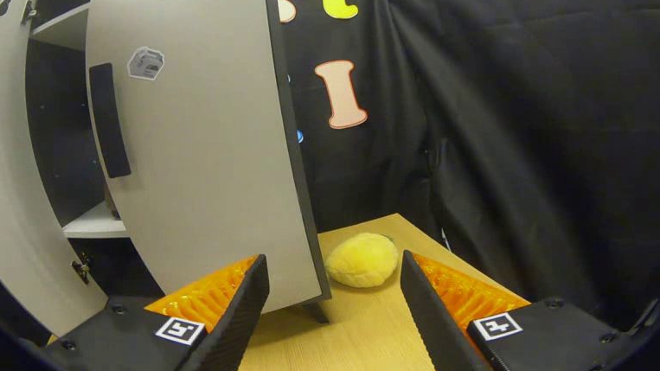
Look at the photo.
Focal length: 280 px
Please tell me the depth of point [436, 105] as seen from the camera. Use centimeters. 97.1 cm
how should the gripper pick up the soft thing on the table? close the fingers gently around its sides and lift it straight up, since it squishes easily.
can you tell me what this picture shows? a gripper with orange fingers faces a fuzzy yellow ball on a wooden surface, next to a grey cabinet and in front of a black curtain with colorful cutouts on it.
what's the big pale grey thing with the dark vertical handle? a cabinet door
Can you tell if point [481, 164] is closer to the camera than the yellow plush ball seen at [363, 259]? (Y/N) N
